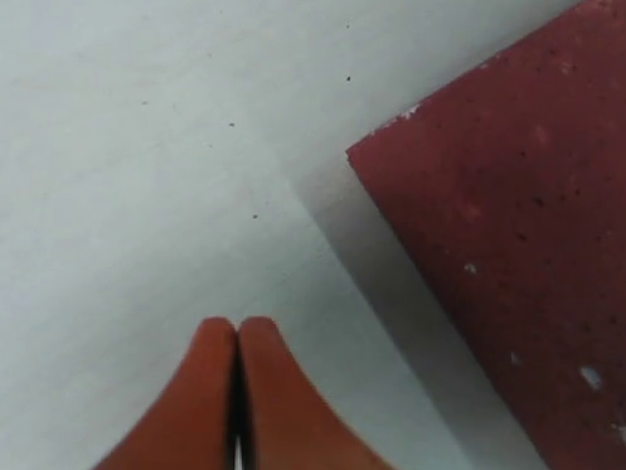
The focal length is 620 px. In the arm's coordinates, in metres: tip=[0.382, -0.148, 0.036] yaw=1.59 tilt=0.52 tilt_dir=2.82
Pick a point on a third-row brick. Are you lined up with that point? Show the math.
Third-row brick: pixel (522, 269)
Going straight down, the gripper lands at: (201, 343)
Gap right in the picture ≈ 0.064 m
Gap up in the picture ≈ 0.020 m
Picture right, in the arm's axes = (cos(yaw), sin(yaw)) = (cos(1.59), sin(1.59)) = (-0.019, 1.000)
Picture up, in the arm's axes = (-sin(yaw), cos(yaw)) = (-1.000, -0.019)
Move = gap right * picture right + gap up * picture up = 0.064 * (-0.019, 1.000) + 0.020 * (-1.000, -0.019) = (-0.021, 0.064) m
New position = tip + move = (0.382, -0.148) + (-0.021, 0.064) = (0.361, -0.084) m
Length of the move = sqrt((-0.021)^2 + 0.064^2) = 0.067 m
Lined up (within 0.02 m)? 0.067 >= 0.02, so no
